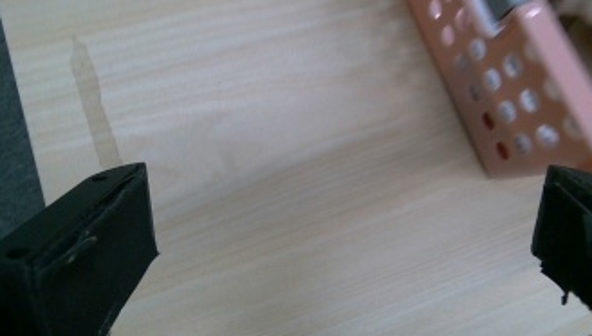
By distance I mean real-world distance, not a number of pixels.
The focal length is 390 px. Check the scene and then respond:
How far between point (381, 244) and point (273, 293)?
0.057m

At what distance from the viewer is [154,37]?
199 mm

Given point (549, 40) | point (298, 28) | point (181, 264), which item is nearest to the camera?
point (549, 40)

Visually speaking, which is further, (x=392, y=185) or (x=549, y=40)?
(x=392, y=185)

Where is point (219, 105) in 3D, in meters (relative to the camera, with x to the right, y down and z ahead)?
(-0.038, -0.031, 0.196)

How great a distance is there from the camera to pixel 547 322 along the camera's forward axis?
0.194 metres

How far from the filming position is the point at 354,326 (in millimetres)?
186

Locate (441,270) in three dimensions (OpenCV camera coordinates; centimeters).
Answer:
(7.2, 5.1, 19.3)

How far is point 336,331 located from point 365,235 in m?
0.047

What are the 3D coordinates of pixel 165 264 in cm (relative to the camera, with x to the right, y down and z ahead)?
(-6.0, 4.4, 18.3)

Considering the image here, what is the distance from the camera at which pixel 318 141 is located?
0.198 metres

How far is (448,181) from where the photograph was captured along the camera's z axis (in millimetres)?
200

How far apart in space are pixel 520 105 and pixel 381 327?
0.385 ft

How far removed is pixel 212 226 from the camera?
0.187 m

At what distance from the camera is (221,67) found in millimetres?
200

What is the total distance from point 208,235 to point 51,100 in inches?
3.94

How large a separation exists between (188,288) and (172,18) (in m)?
0.134

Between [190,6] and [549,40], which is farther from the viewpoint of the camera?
[190,6]

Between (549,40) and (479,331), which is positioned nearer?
(549,40)

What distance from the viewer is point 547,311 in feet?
0.639

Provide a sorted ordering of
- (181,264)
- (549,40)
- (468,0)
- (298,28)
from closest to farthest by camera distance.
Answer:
(549,40) < (468,0) < (181,264) < (298,28)

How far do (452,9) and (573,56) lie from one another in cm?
6.8

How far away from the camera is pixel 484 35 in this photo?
15.9 cm
